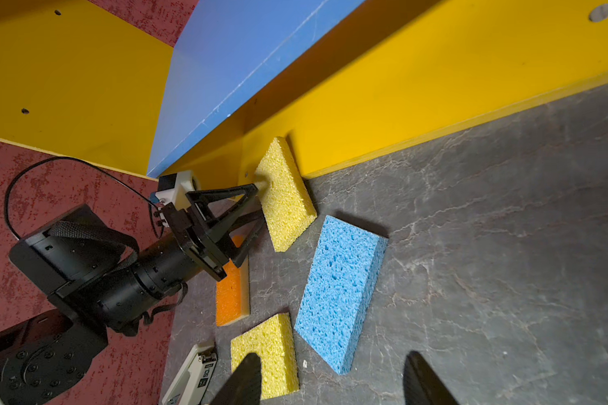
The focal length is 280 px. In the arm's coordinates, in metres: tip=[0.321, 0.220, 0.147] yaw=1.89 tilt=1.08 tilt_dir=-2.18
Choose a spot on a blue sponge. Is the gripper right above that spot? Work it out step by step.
Blue sponge: at (350, 251)
Spot straight below the gripper: (483, 344)
Error right in the picture: about -0.099 m
Error up in the picture: about 0.069 m
Picture right, in the arm's axes = (cos(yaw), sin(yaw)) = (cos(1.89), sin(1.89)) = (-0.314, 0.949)
Picture up, in the arm's axes = (-sin(yaw), cos(yaw)) = (-0.949, -0.314)
Move = error right * picture right + error up * picture up = -0.099 * (-0.314, 0.949) + 0.069 * (-0.949, -0.314) = (-0.034, -0.116) m
Target = tip + move = (0.321, 0.220) + (-0.034, -0.116) = (0.287, 0.104) m
Length of the move = sqrt((-0.034)^2 + (-0.116)^2) = 0.121 m
Lined up (within 0.02 m)? 0.121 >= 0.02, so no
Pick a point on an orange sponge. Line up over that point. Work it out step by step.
Orange sponge: at (232, 302)
Spot straight below the gripper: (483, 344)
Error right in the picture: about -0.318 m
Error up in the picture: about 0.028 m
Picture right, in the arm's axes = (cos(yaw), sin(yaw)) = (cos(1.89), sin(1.89)) = (-0.314, 0.949)
Picture up, in the arm's axes = (-sin(yaw), cos(yaw)) = (-0.949, -0.314)
Move = error right * picture right + error up * picture up = -0.318 * (-0.314, 0.949) + 0.028 * (-0.949, -0.314) = (0.073, -0.311) m
Target = tip + move = (0.321, 0.220) + (0.073, -0.311) = (0.394, -0.091) m
Length of the move = sqrt(0.073^2 + (-0.311)^2) = 0.319 m
Lined up already (within 0.02 m)? 0.319 >= 0.02, so no
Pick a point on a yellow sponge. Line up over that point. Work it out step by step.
Yellow sponge: at (268, 339)
Spot straight below the gripper: (483, 344)
Error right in the picture: about -0.228 m
Error up in the picture: about -0.012 m
Picture right, in the arm's axes = (cos(yaw), sin(yaw)) = (cos(1.89), sin(1.89)) = (-0.314, 0.949)
Picture up, in the arm's axes = (-sin(yaw), cos(yaw)) = (-0.949, -0.314)
Move = error right * picture right + error up * picture up = -0.228 * (-0.314, 0.949) + (-0.012) * (-0.949, -0.314) = (0.083, -0.213) m
Target = tip + move = (0.321, 0.220) + (0.083, -0.213) = (0.404, 0.007) m
Length of the move = sqrt(0.083^2 + (-0.213)^2) = 0.229 m
Lined up already (within 0.02 m)? 0.229 >= 0.02, so no
